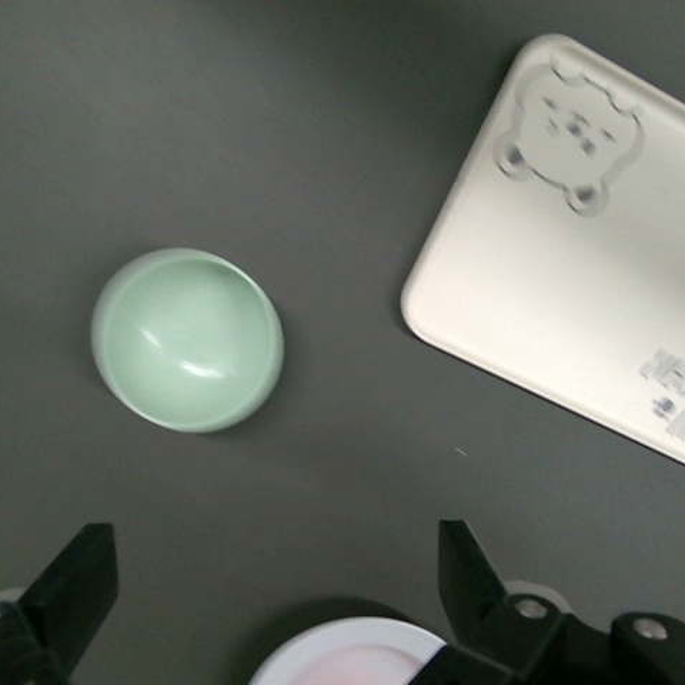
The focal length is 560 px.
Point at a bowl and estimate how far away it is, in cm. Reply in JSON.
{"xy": [189, 341], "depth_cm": 45.4}
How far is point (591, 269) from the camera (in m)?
0.479
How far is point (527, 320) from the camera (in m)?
0.482
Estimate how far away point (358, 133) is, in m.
0.451
